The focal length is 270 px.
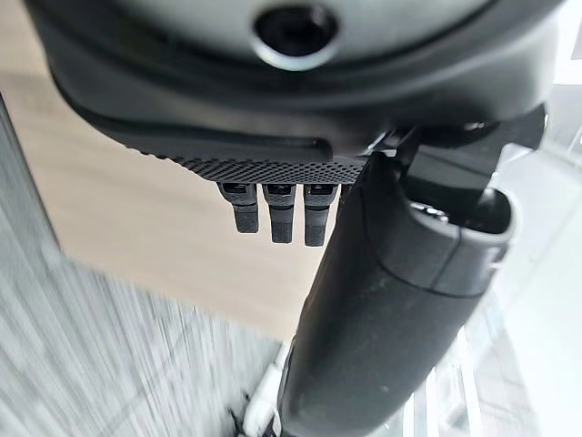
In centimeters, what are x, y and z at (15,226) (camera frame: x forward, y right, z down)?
(65.4, -69.4, -0.7)

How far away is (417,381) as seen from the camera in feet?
0.243

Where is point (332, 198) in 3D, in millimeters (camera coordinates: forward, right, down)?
(127, 13, -14)

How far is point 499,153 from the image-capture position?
0.056m

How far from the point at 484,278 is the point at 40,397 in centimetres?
121.6

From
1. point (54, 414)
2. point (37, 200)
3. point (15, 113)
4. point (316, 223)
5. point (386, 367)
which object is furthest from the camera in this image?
point (54, 414)

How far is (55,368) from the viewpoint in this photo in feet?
2.739

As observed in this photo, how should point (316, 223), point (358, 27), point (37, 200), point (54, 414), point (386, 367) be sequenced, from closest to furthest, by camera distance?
point (358, 27) < point (386, 367) < point (316, 223) < point (37, 200) < point (54, 414)

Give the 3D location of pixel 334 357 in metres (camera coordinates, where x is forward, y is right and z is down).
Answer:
(0.075, 0.008, 0.035)

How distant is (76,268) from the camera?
825mm

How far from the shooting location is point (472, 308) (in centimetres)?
6.5

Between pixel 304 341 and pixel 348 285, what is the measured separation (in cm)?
2.6

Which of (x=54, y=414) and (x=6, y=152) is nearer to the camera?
(x=6, y=152)

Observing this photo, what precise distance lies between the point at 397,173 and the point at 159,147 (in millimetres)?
55

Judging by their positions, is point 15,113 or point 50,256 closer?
point 15,113

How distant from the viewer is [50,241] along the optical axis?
73.6cm

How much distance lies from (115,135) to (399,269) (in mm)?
70

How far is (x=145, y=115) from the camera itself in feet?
0.188

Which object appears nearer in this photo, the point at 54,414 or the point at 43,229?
the point at 43,229

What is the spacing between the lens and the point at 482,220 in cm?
6.2

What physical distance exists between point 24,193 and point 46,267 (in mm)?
212

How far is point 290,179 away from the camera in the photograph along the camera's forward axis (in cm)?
9.8

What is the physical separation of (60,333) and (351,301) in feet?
3.609
